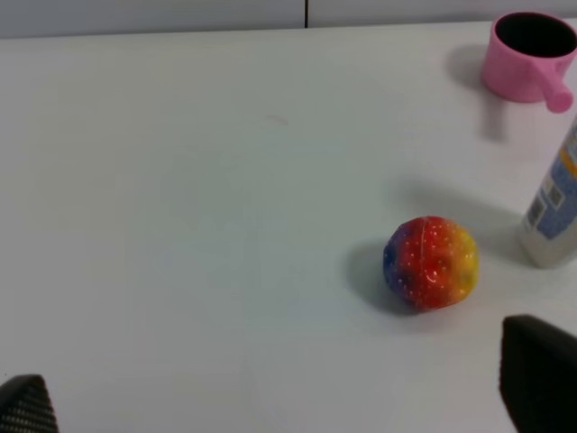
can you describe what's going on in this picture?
a pale, mostly empty surface has a few things over on the right side: a shiny multicolored ball, a pink cup-like item with a handle, and a partly cut-off white and blue container. dark gripper tips poke in at the bottom corners.
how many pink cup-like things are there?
just one
Assess if pixel <424, 287> is at a larger distance from the camera than pixel <86, 156>. Answer yes or no.
no
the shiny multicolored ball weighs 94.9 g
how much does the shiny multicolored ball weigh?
94.9 g
Estimate the camera's range to the ball at pixel <432, 262>.
Close to 37.0 centimetres.
Tell me the distance from the viewpoint to pixel <334, 103>.
About 56.6 centimetres.
